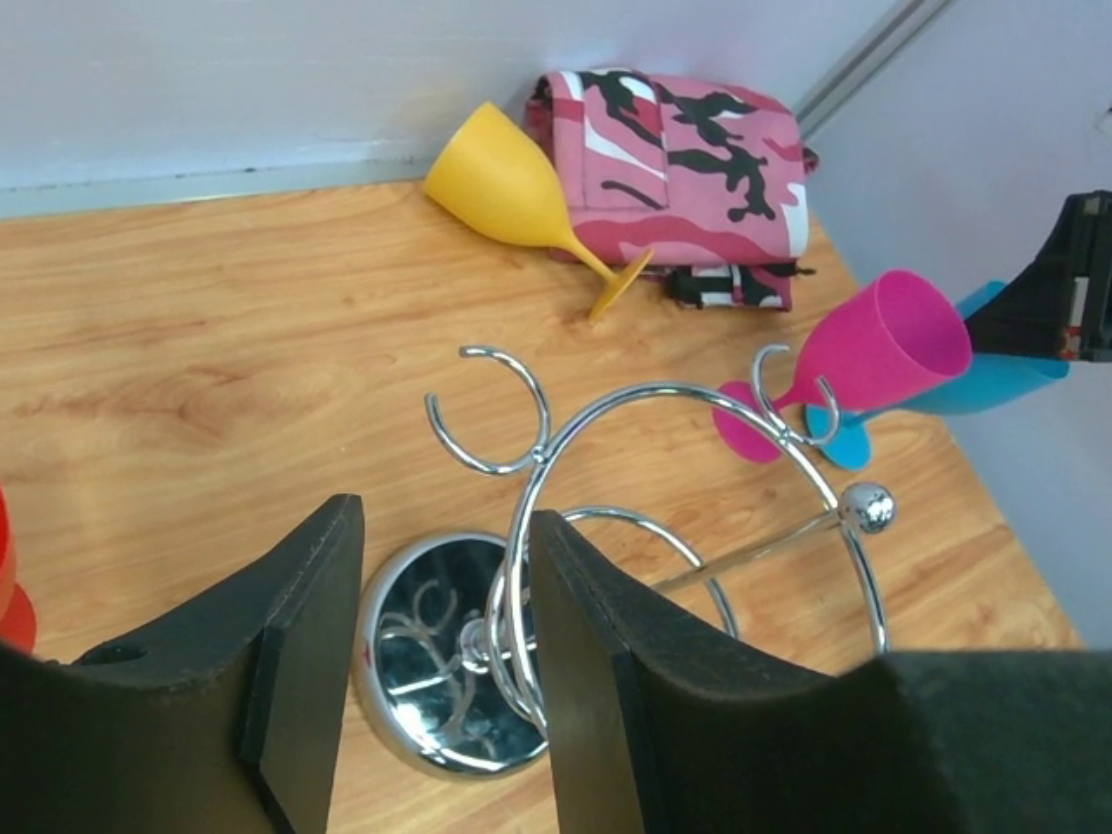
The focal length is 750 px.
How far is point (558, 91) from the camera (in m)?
0.583
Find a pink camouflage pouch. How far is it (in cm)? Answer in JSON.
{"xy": [675, 152], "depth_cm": 61.5}
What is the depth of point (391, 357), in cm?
52.6
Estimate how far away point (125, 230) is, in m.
0.490
